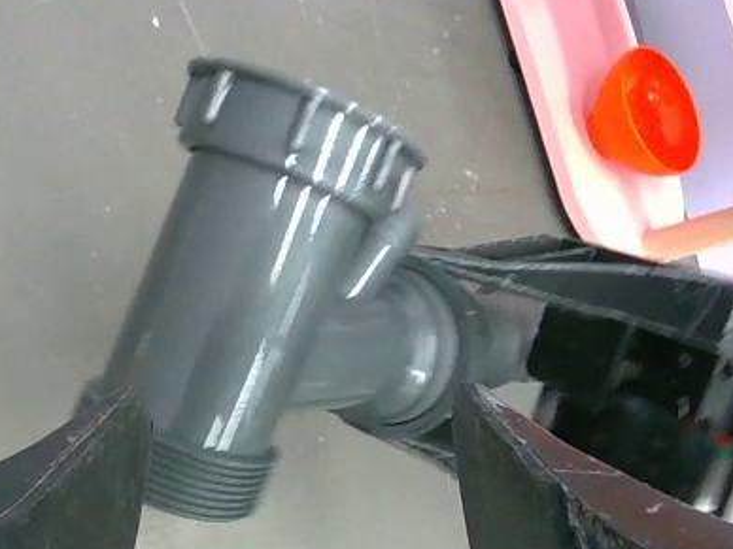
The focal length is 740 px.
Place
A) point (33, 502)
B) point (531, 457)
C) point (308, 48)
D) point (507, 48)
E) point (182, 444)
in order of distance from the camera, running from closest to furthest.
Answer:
point (33, 502) → point (531, 457) → point (182, 444) → point (308, 48) → point (507, 48)

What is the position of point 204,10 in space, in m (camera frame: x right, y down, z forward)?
(-0.106, -0.172, 0.479)

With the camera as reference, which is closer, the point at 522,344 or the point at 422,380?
the point at 422,380

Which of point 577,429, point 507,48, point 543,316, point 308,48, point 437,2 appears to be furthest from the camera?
point 507,48

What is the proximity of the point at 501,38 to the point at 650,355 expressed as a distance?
0.468 metres

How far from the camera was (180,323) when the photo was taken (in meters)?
0.187

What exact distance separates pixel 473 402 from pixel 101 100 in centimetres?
35.3

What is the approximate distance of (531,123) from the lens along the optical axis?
67.7 cm

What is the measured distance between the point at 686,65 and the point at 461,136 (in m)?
0.382

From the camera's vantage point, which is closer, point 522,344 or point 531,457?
point 531,457

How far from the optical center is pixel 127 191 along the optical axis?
0.415 metres

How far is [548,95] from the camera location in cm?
65.9

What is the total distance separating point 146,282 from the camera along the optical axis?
0.195m

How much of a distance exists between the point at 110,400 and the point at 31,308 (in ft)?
0.874

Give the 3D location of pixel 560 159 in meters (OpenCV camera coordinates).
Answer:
(0.164, -0.098, 0.656)

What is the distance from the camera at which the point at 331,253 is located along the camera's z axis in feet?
0.641

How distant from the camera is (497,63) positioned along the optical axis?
2.181ft

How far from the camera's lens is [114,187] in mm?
410

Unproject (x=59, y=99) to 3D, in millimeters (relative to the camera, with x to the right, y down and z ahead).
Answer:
(-171, -98, 401)

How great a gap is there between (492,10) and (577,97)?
0.108m

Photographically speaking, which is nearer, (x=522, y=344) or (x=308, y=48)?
(x=522, y=344)

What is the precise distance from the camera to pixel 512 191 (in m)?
0.638

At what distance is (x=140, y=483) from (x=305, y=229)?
3.04 inches
